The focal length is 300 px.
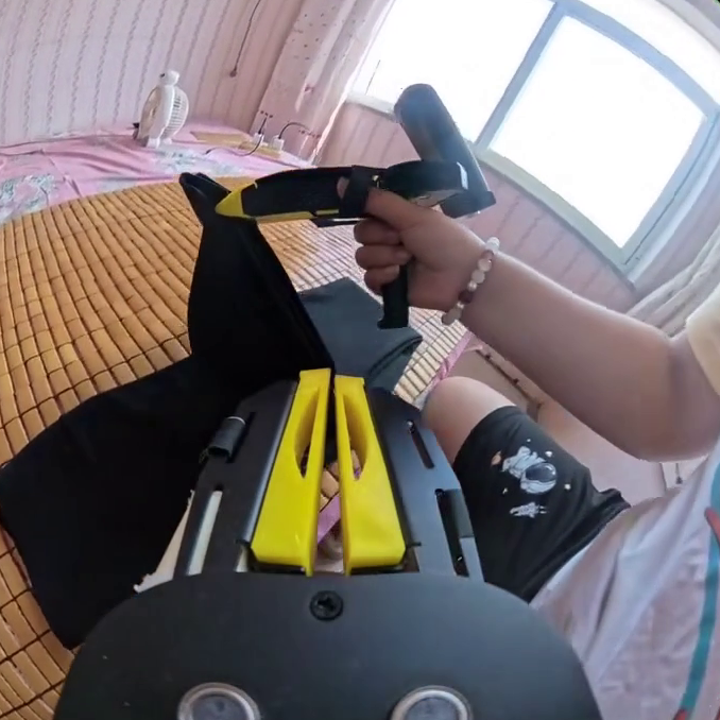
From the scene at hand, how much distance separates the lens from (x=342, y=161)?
1.603m

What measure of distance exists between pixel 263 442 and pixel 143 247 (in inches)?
21.83

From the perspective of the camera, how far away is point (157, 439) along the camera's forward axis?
0.245m

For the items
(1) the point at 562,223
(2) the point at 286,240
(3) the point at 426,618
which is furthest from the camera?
(1) the point at 562,223

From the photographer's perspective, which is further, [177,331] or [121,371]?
[177,331]

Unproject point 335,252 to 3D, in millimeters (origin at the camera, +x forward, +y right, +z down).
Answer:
(683, -56, -254)

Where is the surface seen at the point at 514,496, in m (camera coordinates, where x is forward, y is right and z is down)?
(0.298, 0.179, 0.153)

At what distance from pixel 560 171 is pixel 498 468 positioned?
1657mm

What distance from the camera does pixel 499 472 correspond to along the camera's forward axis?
13.02 inches

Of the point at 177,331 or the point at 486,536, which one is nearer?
the point at 486,536

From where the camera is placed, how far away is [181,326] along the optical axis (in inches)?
14.27

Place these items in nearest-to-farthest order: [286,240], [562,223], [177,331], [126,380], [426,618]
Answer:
[426,618], [126,380], [177,331], [286,240], [562,223]

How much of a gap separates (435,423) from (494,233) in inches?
53.72

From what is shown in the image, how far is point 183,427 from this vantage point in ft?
0.860

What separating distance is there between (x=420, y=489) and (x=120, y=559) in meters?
0.270

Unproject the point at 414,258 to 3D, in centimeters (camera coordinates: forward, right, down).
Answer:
(22.2, 4.2, -7.7)

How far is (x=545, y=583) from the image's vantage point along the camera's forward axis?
0.666 ft

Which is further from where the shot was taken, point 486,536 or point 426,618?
point 486,536

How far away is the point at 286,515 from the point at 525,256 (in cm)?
168.8

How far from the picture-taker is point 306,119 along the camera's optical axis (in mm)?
1402

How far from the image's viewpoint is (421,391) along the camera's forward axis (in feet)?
1.616

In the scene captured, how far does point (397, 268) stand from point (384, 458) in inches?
6.84

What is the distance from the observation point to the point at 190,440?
26.0 cm
